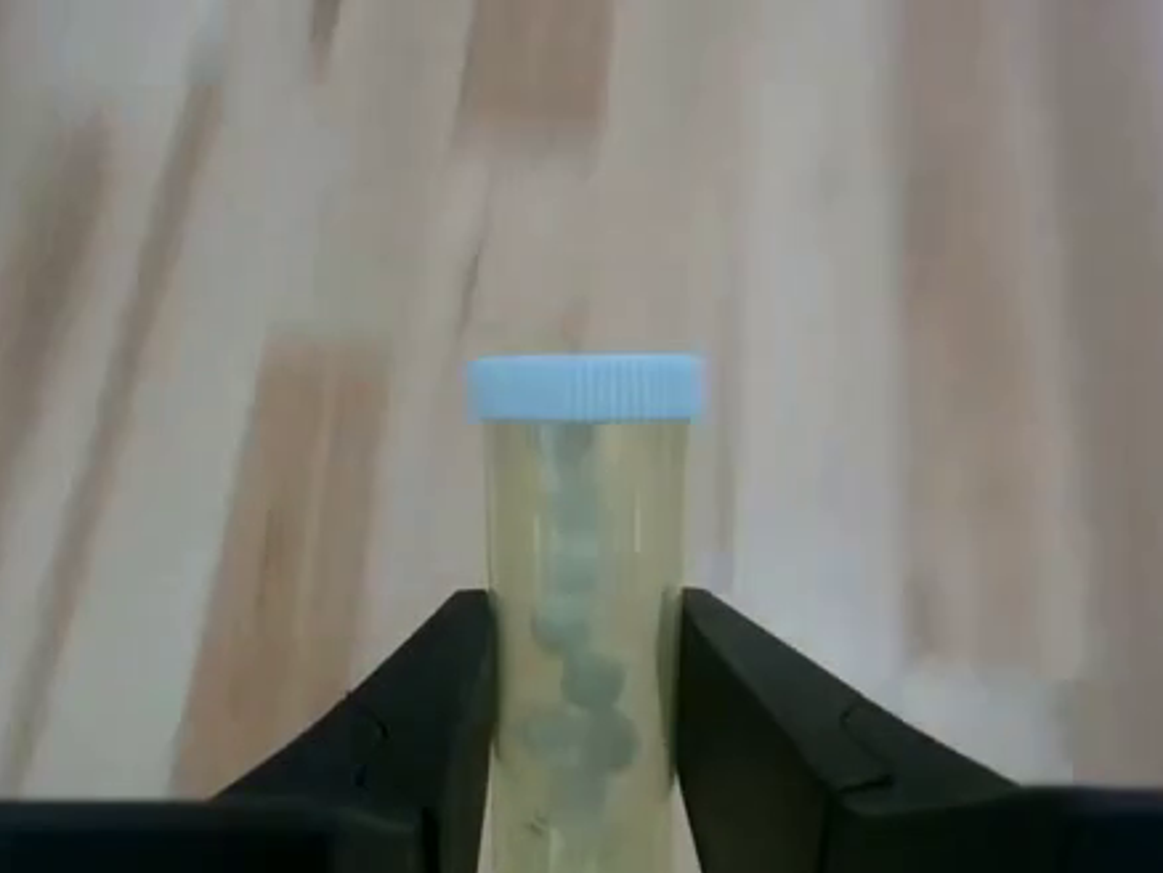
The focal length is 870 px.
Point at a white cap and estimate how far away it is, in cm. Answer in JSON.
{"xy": [521, 386], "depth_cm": 9.6}
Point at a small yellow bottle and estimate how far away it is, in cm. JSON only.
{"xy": [588, 415], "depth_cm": 9.4}
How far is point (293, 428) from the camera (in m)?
0.243
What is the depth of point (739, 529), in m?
0.227
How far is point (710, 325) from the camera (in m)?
0.248
